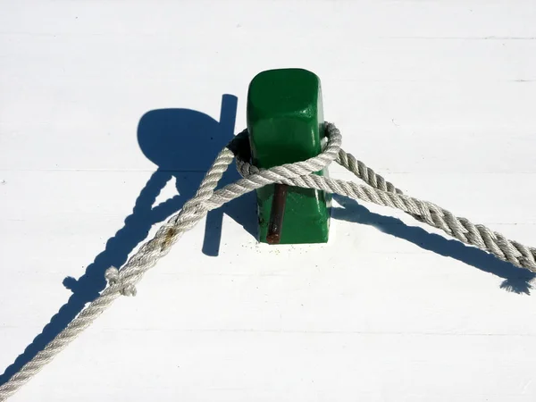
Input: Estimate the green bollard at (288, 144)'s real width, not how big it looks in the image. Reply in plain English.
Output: Best guess: 0.1 meters.
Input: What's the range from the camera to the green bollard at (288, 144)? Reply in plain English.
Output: The depth is 1.3 meters.
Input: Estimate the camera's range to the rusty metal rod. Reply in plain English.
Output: Approximately 1.3 meters.
